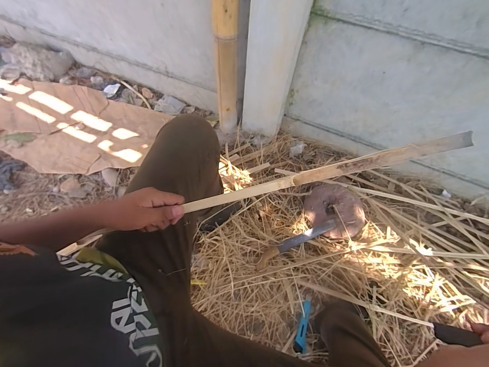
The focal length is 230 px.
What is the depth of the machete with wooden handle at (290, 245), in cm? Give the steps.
Opposite edges: (257, 263), (334, 219)
Actual size parallel to the image plane ≈ 30.6 cm
Size in pixels = √((334 - 257)² + (263 - 219)²) = 89 px
Depth = focal length · actual size / size in pixels = 230 · 30.6 / 89 = 79.1 cm
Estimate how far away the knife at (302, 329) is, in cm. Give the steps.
Opposite edges: (304, 299), (299, 353)
Actual size parallel to the image plane ≈ 16.2 cm
Size in pixels = √((304 - 299)² + (353 - 299)²) = 54 px
Depth = focal length · actual size / size in pixels = 230 · 16.2 / 54 = 69.0 cm
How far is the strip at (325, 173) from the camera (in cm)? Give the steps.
Opposite edges: (183, 206), (472, 137)
Actual size parallel to the image plane ≈ 43.5 cm
Size in pixels = √((472 - 183)² + (206 - 137)²) = 297 px
Depth = focal length · actual size / size in pixels = 230 · 43.5 / 297 = 33.7 cm
